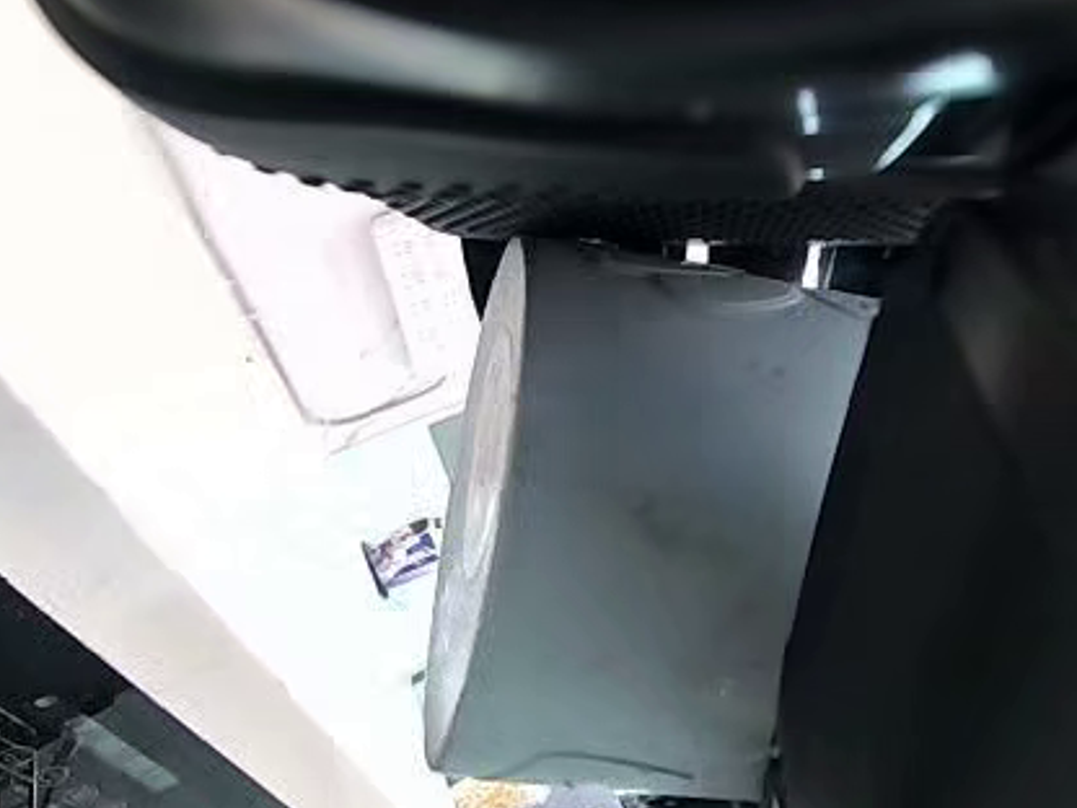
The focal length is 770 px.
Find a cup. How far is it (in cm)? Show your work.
Pixel: (645, 519)
Edge pixels: (578, 784), (691, 262)
Apparent size = sqrt((691 - 578)^2 + (784 - 262)^2) = 534 px
Real size: about 5.8 cm
Depth = focal length * real size / apparent size = 770 * 5.8 / 534 = 8.4 cm
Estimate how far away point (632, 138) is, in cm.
5.3
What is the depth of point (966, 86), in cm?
4.8
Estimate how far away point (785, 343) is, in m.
0.08
